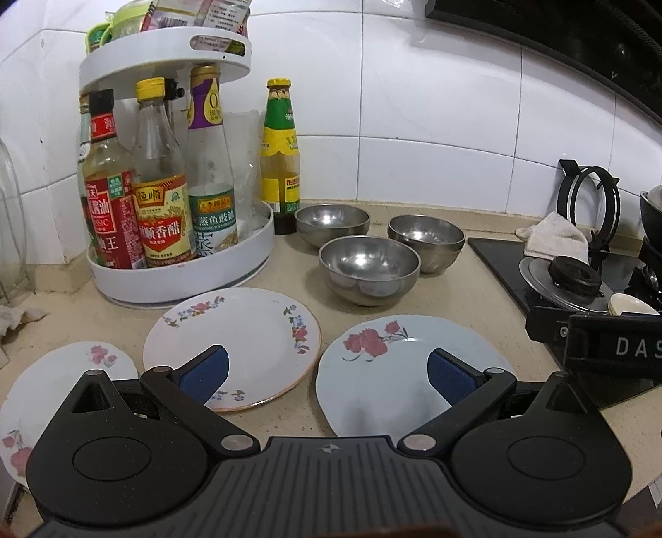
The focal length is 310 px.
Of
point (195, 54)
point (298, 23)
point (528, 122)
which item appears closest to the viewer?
point (195, 54)

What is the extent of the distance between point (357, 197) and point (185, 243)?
35.2cm

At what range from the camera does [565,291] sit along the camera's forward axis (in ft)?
1.16

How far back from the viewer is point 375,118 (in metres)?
0.50

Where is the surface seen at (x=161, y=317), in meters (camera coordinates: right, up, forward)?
(-0.180, -0.043, 0.290)

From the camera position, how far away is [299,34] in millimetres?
419

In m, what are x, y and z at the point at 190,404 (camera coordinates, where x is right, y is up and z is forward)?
(-0.039, -0.036, 0.074)

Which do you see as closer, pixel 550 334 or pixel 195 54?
pixel 550 334

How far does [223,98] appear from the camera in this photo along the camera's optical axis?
474mm

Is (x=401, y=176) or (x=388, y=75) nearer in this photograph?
(x=388, y=75)

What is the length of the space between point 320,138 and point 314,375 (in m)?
0.42

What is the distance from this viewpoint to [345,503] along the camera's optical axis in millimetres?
41

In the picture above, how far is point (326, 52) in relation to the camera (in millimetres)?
437

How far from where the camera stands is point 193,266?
314 mm

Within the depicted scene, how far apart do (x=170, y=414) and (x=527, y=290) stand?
17.31 inches

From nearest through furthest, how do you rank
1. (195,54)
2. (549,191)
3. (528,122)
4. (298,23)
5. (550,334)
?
(550,334)
(195,54)
(298,23)
(528,122)
(549,191)

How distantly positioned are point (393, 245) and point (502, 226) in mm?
353

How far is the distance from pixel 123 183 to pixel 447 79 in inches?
21.30

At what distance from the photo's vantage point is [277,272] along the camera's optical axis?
411 millimetres

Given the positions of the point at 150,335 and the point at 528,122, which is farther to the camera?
the point at 528,122

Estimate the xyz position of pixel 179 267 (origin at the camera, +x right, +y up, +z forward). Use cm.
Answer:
(-16.5, 0.9, 30.6)

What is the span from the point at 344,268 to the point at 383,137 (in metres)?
0.30

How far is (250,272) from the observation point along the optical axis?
1.291ft
